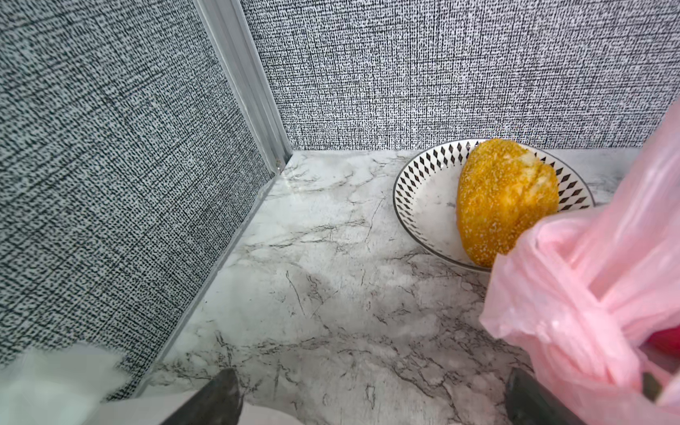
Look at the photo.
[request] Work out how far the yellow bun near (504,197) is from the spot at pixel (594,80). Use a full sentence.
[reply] Measured in 3D, the distance from the yellow bun near (504,197) to the spot at pixel (594,80) is 28 cm.
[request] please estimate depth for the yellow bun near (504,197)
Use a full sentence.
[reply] The range from the camera to the yellow bun near (504,197) is 23 cm.
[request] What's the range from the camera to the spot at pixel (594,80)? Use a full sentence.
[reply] Seen from the camera, the spot at pixel (594,80) lies at a depth of 35 cm.
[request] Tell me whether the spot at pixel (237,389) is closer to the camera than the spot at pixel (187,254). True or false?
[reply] true
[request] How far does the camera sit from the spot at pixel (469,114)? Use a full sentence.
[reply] The range from the camera to the spot at pixel (469,114) is 41 cm.
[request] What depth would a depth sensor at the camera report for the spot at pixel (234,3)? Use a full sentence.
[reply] The spot at pixel (234,3) has a depth from the camera of 40 cm.
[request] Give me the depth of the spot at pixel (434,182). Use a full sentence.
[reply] The camera is separated from the spot at pixel (434,182) by 35 cm.
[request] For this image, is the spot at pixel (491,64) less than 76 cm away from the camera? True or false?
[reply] true
